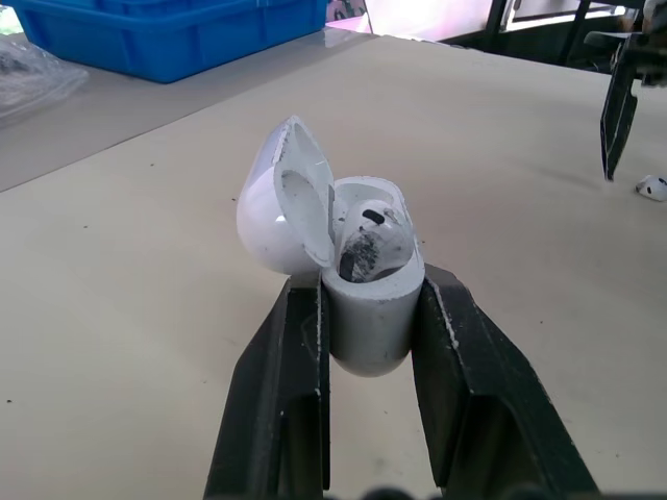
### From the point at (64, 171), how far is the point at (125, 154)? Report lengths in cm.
3.9 cm

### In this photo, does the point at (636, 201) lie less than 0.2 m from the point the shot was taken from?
no

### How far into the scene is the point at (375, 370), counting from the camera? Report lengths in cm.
8.4 cm

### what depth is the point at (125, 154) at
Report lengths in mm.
279 mm

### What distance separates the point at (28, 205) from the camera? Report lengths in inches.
8.9 in

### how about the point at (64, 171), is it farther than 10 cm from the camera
yes

